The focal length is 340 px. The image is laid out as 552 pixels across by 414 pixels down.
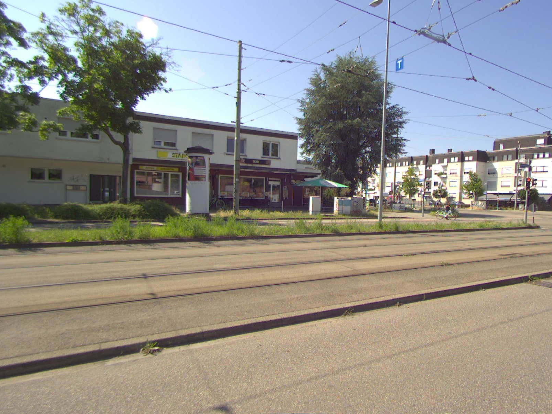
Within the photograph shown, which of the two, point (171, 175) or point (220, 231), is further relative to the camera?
point (171, 175)

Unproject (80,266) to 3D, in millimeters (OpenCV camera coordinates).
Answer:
(-3728, 1089, 6776)

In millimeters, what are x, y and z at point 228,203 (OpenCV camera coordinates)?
(-3674, -306, 27152)

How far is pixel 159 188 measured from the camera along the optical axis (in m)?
28.8

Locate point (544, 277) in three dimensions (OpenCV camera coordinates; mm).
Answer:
(5839, 1470, 6995)

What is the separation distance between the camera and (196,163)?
21.0 meters

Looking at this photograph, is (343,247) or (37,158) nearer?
(343,247)

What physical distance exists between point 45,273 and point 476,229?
17.3 m

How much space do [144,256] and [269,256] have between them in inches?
113

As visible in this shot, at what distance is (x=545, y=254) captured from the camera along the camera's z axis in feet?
30.2

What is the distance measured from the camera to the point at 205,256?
817cm

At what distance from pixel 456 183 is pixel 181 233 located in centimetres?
8073

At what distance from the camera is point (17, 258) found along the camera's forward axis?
7376 mm

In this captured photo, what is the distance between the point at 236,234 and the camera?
11189 millimetres

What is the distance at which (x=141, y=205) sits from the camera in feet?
63.4

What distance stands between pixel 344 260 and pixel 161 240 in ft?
17.6

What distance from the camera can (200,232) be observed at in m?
10.8

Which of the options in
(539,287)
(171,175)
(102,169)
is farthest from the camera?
(171,175)

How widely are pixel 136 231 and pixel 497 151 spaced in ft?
270

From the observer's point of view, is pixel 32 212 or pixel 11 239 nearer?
pixel 11 239

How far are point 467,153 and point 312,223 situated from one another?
7608cm

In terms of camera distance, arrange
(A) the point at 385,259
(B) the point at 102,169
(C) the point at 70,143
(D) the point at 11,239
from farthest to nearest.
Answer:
(B) the point at 102,169 > (C) the point at 70,143 > (D) the point at 11,239 > (A) the point at 385,259

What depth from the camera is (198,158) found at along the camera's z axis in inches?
828
